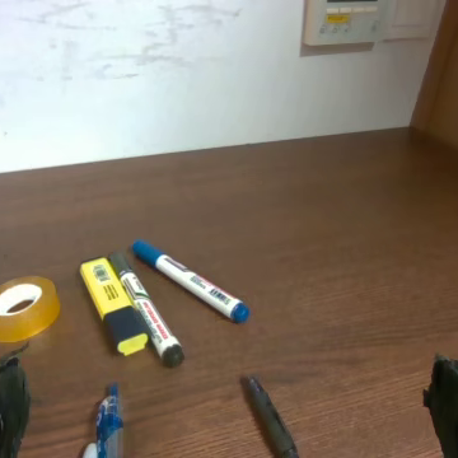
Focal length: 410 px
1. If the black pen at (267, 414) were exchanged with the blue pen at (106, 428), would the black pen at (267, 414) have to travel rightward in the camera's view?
no
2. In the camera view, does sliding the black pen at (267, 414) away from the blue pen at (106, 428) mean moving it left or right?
right
